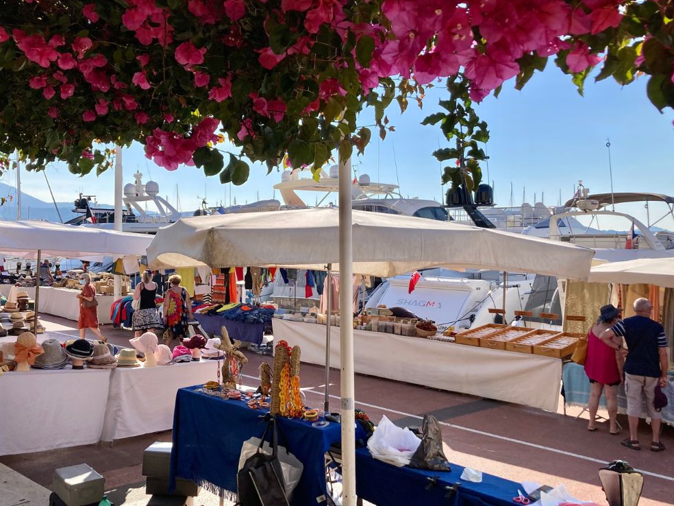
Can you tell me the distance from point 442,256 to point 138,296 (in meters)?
10.1

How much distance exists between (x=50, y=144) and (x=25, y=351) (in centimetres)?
435

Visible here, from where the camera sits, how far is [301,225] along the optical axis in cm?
460

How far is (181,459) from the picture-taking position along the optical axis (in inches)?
195

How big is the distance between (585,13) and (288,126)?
1.00m

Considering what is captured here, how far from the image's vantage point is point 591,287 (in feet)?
34.9

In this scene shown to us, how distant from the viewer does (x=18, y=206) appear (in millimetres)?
27309

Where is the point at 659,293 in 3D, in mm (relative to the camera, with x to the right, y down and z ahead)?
(4937, 623, 9445)

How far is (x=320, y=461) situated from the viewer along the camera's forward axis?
400 cm

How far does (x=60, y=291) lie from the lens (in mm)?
18485

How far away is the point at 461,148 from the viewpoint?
2.03 meters

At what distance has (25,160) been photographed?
370cm

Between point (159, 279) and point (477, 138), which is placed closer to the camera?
point (477, 138)

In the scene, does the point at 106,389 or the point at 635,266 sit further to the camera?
the point at 635,266

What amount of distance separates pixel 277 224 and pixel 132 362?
10.7 ft

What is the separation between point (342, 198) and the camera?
3150 mm

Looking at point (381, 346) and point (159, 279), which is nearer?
point (381, 346)

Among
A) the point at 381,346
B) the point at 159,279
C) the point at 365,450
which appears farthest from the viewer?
the point at 159,279

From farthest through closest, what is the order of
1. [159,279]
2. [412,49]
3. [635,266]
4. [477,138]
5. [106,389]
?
1. [159,279]
2. [635,266]
3. [106,389]
4. [477,138]
5. [412,49]

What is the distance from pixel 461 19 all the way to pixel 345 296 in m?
2.22

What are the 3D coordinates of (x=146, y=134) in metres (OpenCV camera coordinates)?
(-0.86, -0.53, 2.75)

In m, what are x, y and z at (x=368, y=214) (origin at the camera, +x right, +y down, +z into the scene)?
(0.27, -0.33, 5.40)

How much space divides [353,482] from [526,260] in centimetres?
290
